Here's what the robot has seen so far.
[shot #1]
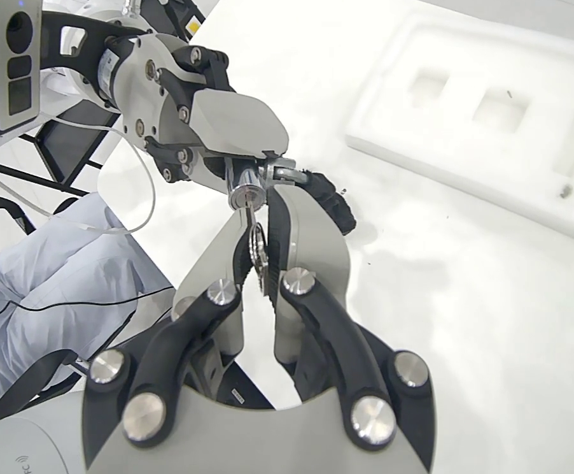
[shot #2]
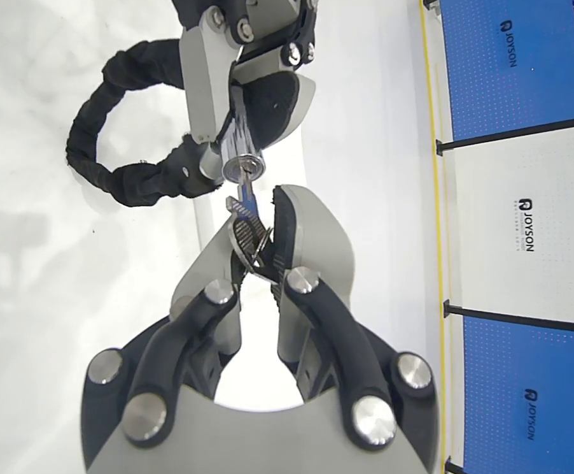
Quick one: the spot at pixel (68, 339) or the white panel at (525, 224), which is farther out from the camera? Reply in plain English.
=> The white panel at (525, 224) is deeper.
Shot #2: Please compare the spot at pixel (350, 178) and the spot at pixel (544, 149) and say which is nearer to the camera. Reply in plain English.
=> The closer one is the spot at pixel (350, 178).
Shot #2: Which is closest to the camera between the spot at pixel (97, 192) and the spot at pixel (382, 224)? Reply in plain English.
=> the spot at pixel (97, 192)
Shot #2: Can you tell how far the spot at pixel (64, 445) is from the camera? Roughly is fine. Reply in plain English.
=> Somewhere near 0.33 metres.
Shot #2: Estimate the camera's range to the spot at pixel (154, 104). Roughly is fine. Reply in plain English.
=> Approximately 0.38 metres.
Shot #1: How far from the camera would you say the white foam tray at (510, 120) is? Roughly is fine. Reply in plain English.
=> Maybe 0.35 metres.
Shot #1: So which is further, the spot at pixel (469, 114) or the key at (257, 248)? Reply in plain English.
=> The spot at pixel (469, 114), it's more distant.
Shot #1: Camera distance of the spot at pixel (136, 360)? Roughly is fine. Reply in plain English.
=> The depth is 0.07 metres.
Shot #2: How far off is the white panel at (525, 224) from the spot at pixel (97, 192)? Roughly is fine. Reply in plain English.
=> I get 3.25 metres.
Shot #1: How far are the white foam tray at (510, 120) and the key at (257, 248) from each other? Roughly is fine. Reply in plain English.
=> Straight line: 0.39 metres.
